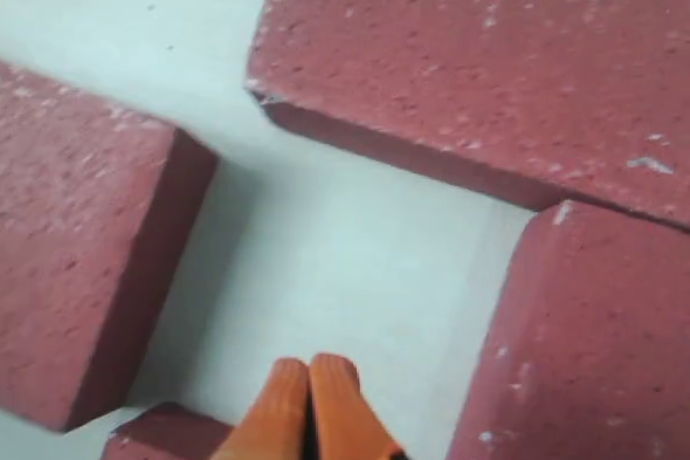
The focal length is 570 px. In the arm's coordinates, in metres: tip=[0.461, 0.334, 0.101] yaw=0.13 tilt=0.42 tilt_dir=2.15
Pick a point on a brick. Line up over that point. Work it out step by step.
Brick: at (73, 193)
Going straight down, the gripper lands at: (359, 331)
Error right in the picture ≈ -0.097 m
Error up in the picture ≈ 0.050 m
Picture right, in the arm's axes = (cos(yaw), sin(yaw)) = (cos(0.13), sin(0.13)) = (0.992, 0.130)
Picture up, in the arm's axes = (-sin(yaw), cos(yaw)) = (-0.130, 0.992)
Move = error right * picture right + error up * picture up = -0.097 * (0.992, 0.130) + 0.050 * (-0.130, 0.992) = (-0.103, 0.037) m
Target = tip + move = (0.461, 0.334) + (-0.103, 0.037) = (0.358, 0.371) m
Length of the move = sqrt((-0.103)^2 + 0.037^2) = 0.109 m
Lined up already (within 0.02 m)? 0.109 >= 0.02, so no
